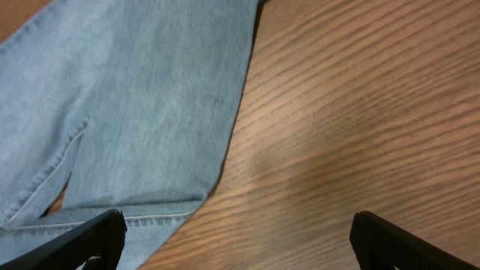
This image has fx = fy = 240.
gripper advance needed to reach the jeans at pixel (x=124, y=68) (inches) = 9
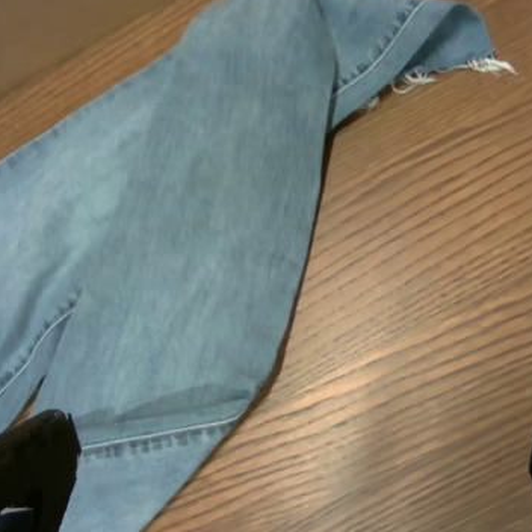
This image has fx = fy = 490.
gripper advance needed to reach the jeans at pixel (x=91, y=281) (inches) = 11
